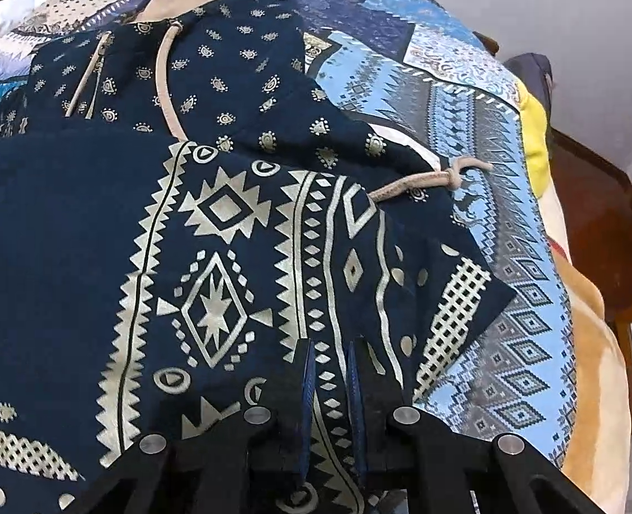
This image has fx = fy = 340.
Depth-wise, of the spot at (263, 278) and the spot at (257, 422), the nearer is the spot at (257, 422).
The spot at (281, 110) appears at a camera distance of 16cm.
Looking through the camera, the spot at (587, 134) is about 129cm away.
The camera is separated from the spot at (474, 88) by 27cm.
